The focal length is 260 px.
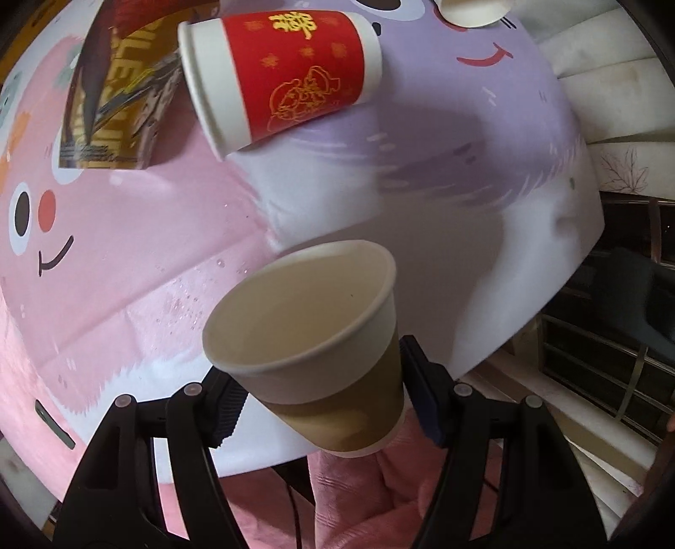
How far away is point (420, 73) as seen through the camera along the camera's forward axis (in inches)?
5.93

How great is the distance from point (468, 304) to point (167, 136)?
9.98 inches

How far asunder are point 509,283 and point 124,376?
1.115ft

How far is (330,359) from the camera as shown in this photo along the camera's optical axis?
0.217 ft

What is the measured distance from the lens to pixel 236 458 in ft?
0.572

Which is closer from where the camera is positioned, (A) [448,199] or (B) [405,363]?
(B) [405,363]

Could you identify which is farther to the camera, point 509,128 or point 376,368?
point 509,128

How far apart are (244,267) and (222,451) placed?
0.547 feet

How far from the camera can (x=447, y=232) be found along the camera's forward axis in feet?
0.568

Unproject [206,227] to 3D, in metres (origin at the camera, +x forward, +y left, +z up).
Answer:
(0.146, 0.078, 0.026)

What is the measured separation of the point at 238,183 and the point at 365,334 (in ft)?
0.403

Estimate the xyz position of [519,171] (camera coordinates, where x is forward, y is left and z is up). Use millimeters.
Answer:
(177, -168, 89)

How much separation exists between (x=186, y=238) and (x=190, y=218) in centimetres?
1.3

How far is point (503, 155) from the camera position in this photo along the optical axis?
172 mm

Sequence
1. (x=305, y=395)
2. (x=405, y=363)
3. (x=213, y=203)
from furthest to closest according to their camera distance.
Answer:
(x=213, y=203)
(x=405, y=363)
(x=305, y=395)

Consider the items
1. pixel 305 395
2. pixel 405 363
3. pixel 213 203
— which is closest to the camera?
pixel 305 395

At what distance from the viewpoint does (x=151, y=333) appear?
5.83 inches

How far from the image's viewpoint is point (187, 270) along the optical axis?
14.7 centimetres

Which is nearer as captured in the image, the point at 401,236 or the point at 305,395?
the point at 305,395

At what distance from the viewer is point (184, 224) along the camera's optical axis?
5.62 inches

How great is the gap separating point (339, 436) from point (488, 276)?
0.170 meters

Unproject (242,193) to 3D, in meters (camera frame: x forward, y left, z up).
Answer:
(0.147, 0.055, 0.047)

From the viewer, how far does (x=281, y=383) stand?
2.69 inches
